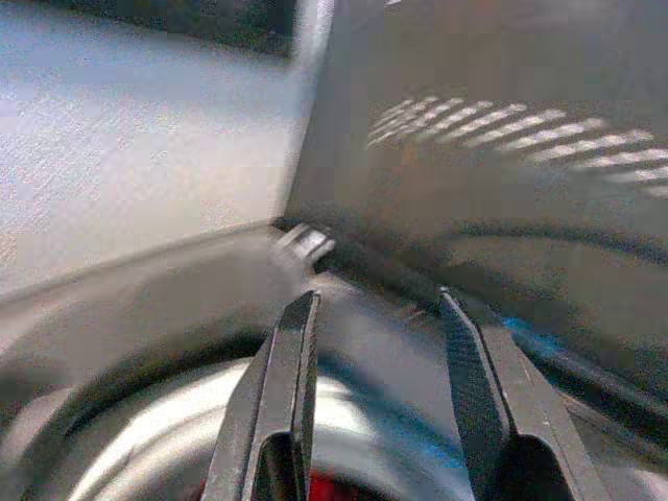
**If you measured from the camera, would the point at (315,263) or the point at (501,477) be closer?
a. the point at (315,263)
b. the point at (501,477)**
b

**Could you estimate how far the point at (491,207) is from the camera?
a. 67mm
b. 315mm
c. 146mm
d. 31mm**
b

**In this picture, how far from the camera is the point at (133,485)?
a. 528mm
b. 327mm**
b

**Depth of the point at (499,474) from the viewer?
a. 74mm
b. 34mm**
a

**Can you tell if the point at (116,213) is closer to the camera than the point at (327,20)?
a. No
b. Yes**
a

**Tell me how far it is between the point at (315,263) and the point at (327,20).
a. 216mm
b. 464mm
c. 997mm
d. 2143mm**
a

